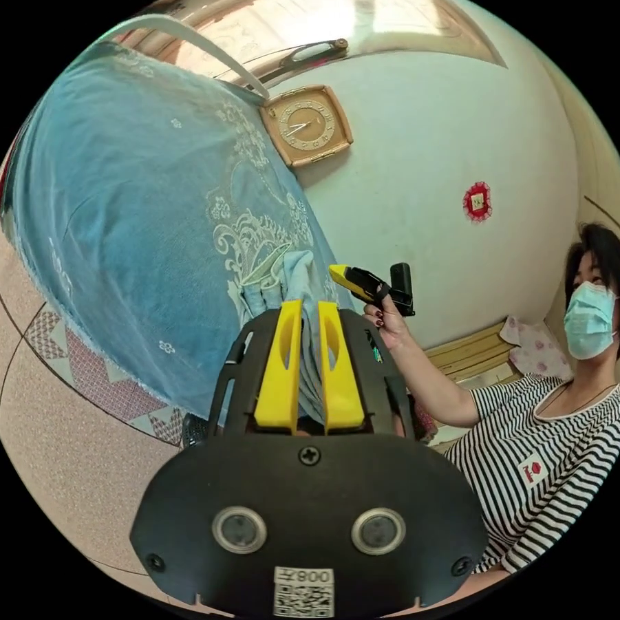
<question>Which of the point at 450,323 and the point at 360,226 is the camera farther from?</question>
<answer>the point at 450,323</answer>
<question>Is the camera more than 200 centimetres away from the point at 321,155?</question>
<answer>no</answer>
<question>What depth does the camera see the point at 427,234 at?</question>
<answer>around 150 centimetres</answer>
